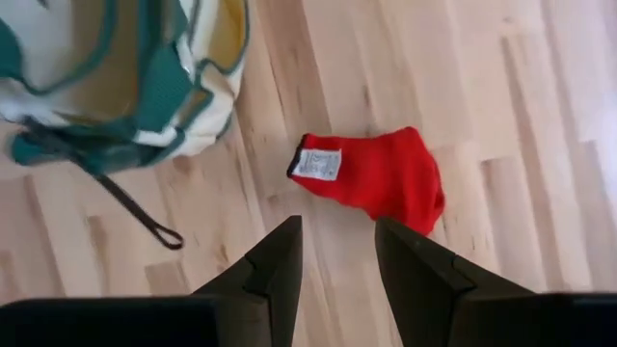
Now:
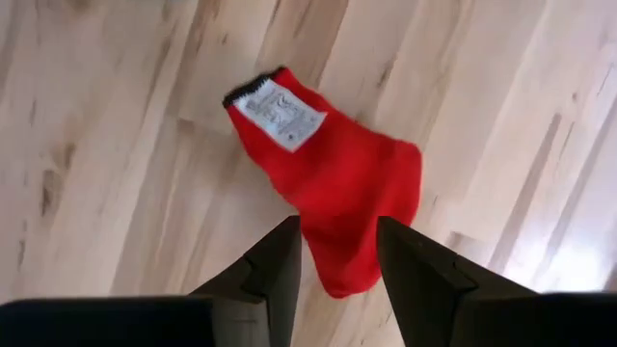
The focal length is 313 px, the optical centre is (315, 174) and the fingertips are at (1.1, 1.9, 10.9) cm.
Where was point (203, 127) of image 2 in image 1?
[282, 194]
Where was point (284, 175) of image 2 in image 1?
[340, 194]
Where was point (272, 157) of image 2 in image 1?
[328, 188]
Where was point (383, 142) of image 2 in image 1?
[385, 139]
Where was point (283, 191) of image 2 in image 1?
[346, 202]
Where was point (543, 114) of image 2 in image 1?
[491, 44]
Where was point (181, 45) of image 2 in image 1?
[245, 158]
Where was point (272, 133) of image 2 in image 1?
[320, 177]
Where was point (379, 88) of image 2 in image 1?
[368, 106]
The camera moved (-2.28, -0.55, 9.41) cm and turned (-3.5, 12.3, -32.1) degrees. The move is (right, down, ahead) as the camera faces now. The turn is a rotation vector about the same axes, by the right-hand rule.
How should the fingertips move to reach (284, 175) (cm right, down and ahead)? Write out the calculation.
In image 1: (340, 194)
Lens distortion: small
Without the rotation = (340, 194) rotated by (3.5, -12.3, 32.1) degrees = (267, 168)
Disparity in x = 267 - 284 = -17 px
Pixels from centre = 267 - 315 = -48 px
Depth = (focal length * move right - pixels from centre * move ahead) / disparity = (313 * (-2.28) - (-48) * 9.41) / (-17) = (-713.64 - (-451.68)) / (-17) = -261.96 / (-17) = 15.4 cm
Right of the camera = (x - centre x) * depth / focal length = (284 - 315) * 15.4 / 313 = -1.5 cm
Down from the camera = (y - centre y) * depth / focal length = (175 - 174) * 15.4 / 313 = 0.0 cm
Offset = (right, down, depth) - fingertips = (-1.5, 0.0, 15.4) - (1.1, 1.9, 10.9) = (-2.6, -1.9, 4.5) cm
Between the fingers? no
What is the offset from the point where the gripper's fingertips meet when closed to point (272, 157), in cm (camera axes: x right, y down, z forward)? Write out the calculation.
In image 1: (328, 188)
Lens distortion: small
Without the rotation = (328, 188) rotated by (3.5, -12.3, 32.1) degrees = (259, 156)
Disparity in x = 259 - 272 = -13 px
Pixels from centre = 259 - 315 = -56 px
Depth = (focal length * move right - pixels from centre * move ahead) / disparity = (313 * (-2.28) - (-56) * 9.41) / (-13) = (-713.64 - (-526.96)) / (-13) = -186.68 / (-13) = 14.4 cm
Right of the camera = (x - centre x) * depth / focal length = (272 - 315) * 14.4 / 313 = -2.0 cm
Down from the camera = (y - centre y) * depth / focal length = (157 - 174) * 14.4 / 313 = -0.8 cm
Offset = (right, down, depth) - fingertips = (-2.0, -0.8, 14.4) - (1.1, 1.9, 10.9) = (-3.1, -2.7, 3.5) cm
Between the fingers? no
